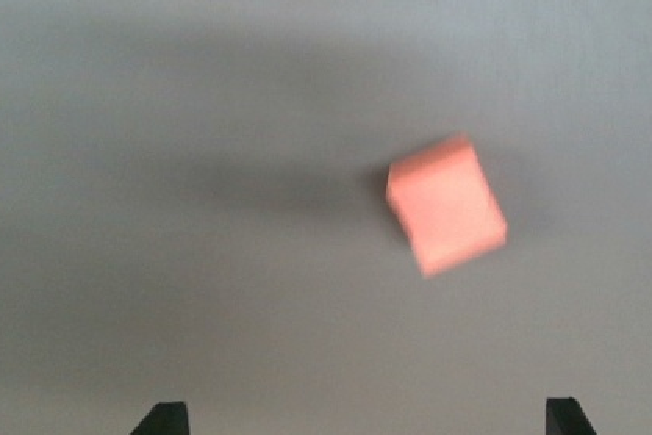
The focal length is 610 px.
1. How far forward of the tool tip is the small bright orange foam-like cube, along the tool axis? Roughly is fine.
23 centimeters
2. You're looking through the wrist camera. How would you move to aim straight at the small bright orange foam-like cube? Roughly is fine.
right by 3 centimeters, up by 3 centimeters
